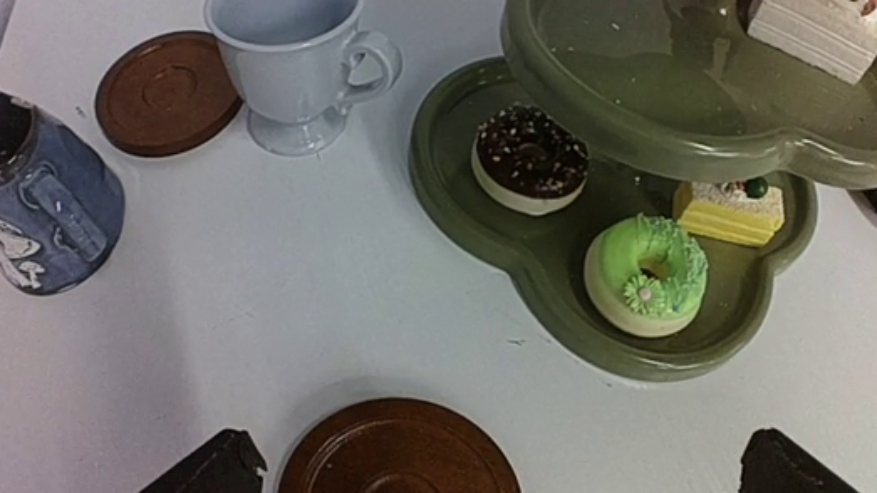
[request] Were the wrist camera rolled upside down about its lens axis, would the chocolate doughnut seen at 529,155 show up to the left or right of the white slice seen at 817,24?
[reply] right
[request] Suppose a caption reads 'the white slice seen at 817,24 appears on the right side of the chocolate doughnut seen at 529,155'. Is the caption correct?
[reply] yes
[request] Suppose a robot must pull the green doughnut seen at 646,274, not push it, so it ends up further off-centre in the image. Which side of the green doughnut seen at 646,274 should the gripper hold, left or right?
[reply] right
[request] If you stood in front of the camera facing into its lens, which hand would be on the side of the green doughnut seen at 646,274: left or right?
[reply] left
